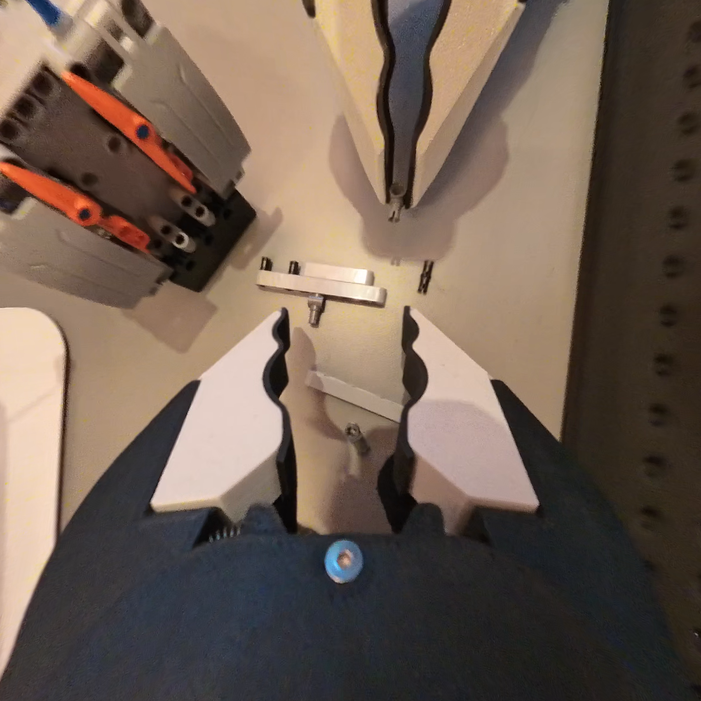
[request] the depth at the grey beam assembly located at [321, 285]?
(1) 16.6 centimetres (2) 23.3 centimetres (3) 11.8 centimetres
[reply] (1)
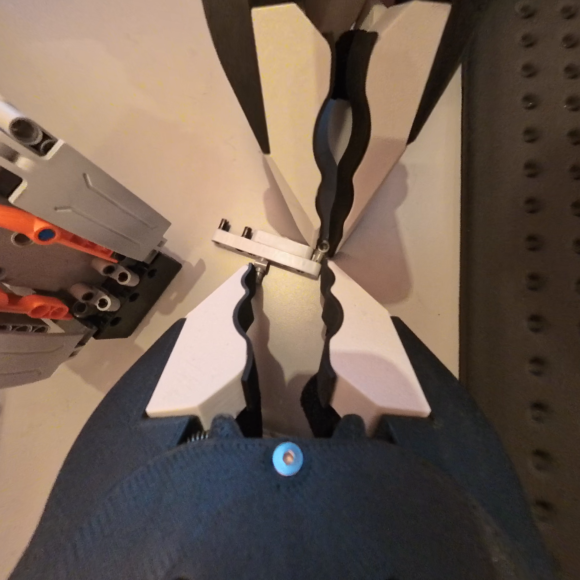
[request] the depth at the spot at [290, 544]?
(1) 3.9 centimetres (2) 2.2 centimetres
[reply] (1)
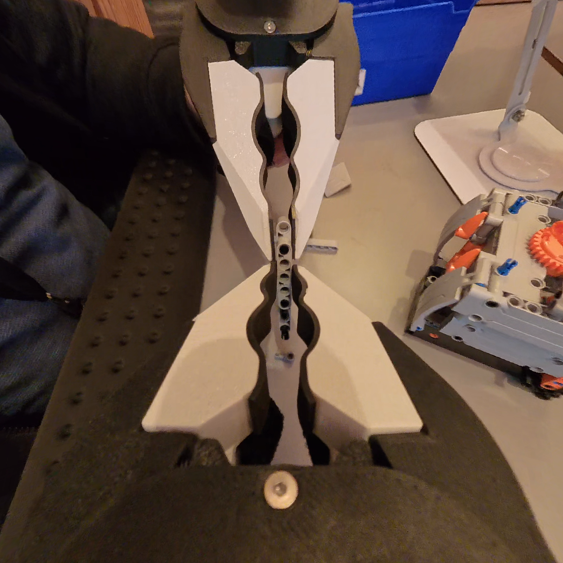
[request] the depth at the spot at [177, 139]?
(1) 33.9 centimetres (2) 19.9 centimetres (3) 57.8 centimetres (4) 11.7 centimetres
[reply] (1)
